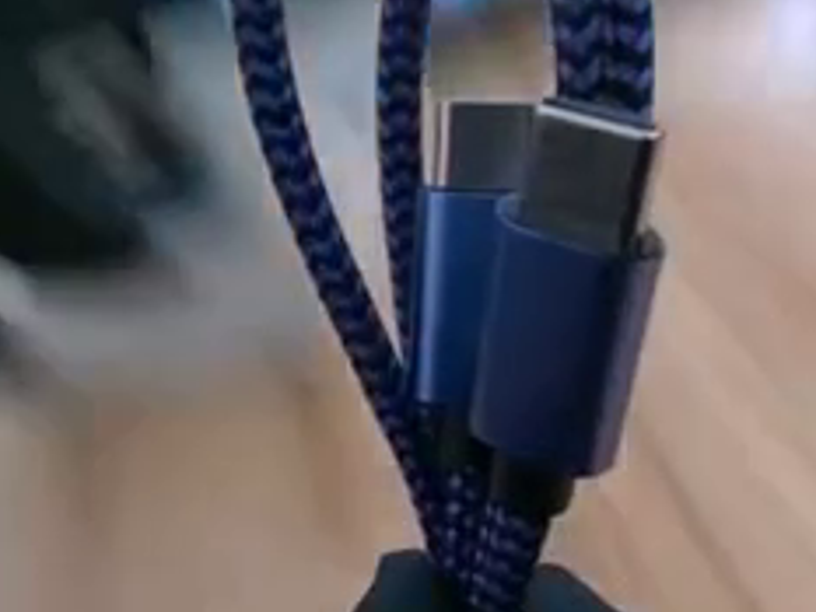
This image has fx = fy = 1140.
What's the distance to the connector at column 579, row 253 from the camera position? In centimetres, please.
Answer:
7.7 cm.
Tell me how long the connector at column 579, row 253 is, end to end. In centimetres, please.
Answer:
3.0 cm.
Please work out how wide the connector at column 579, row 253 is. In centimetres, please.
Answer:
1.1 cm.
